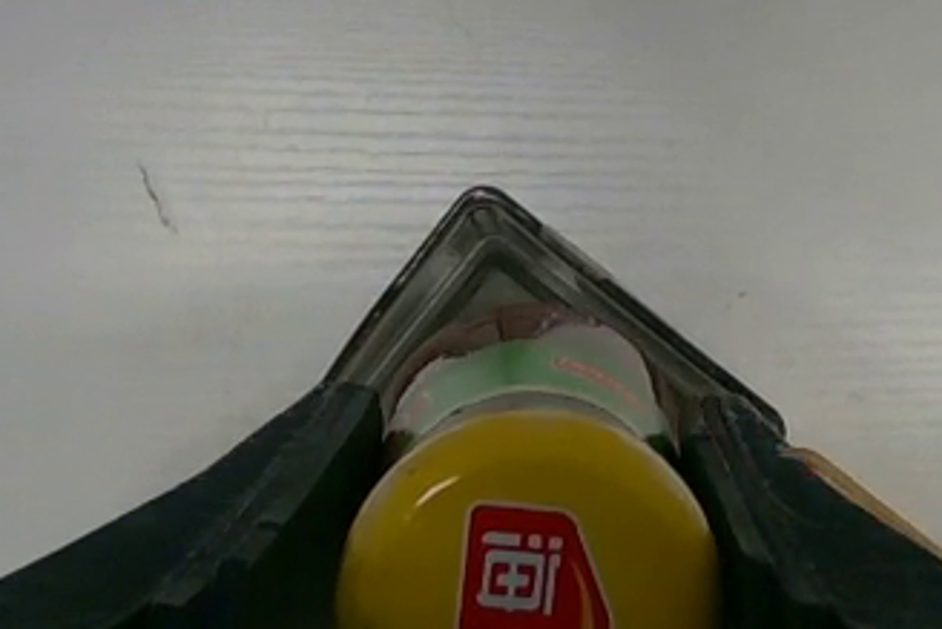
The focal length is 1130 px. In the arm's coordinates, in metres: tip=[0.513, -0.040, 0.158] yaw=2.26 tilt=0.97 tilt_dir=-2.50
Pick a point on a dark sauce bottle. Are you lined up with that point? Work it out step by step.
Dark sauce bottle: at (529, 601)
Going straight down, the gripper lands at: (524, 415)
Offset right in the image ≈ -0.002 m
Offset up in the image ≈ -0.013 m
Image right, in the arm's axes = (cos(yaw), sin(yaw)) = (cos(2.26), sin(2.26)) = (-0.636, 0.772)
Image up, in the arm's axes = (-sin(yaw), cos(yaw)) = (-0.772, -0.636)
Move = offset right × image right + offset up × image up = -0.002 × (-0.636, 0.772) + (-0.013) × (-0.772, -0.636) = (0.011, 0.007) m
Goal = tip + move = (0.513, -0.040) + (0.011, 0.007) = (0.524, -0.033) m
Length of the move = √(0.011² + 0.007²) = 0.013 m
Lined up (within 0.02 m)? 0.013 < 0.02, so yes
